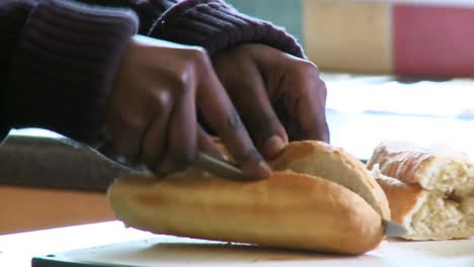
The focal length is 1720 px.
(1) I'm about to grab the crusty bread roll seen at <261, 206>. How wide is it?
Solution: 0.08 meters.
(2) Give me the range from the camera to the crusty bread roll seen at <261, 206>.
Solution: 1.30 meters.
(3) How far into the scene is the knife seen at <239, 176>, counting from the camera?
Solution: 1.33 meters.
